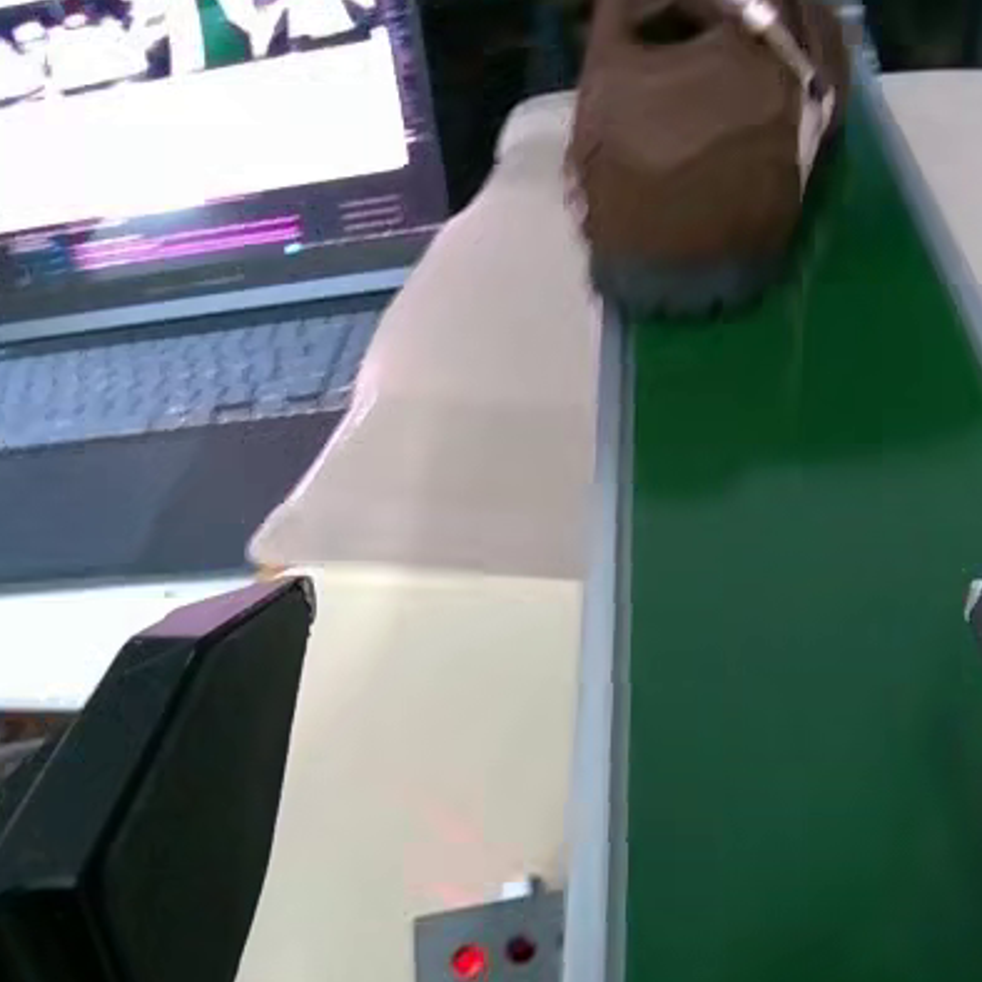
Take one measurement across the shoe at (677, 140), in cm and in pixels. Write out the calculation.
Physical span ≈ 6.3 cm
Edge pixels: (572, 140), (828, 140)
Apparent span = 828 − 572 = 256 px
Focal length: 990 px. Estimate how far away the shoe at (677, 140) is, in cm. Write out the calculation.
Depth = focal length × physical span / apparent span = 990 × 6.3 / 256 = 24.4 cm
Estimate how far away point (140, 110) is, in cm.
55.1
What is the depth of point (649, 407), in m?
0.216
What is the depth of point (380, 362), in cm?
39.6
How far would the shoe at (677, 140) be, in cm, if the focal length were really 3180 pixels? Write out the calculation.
Depth = focal length × physical span / apparent span = 3180 × 6.3 / 256 = 78.3 cm
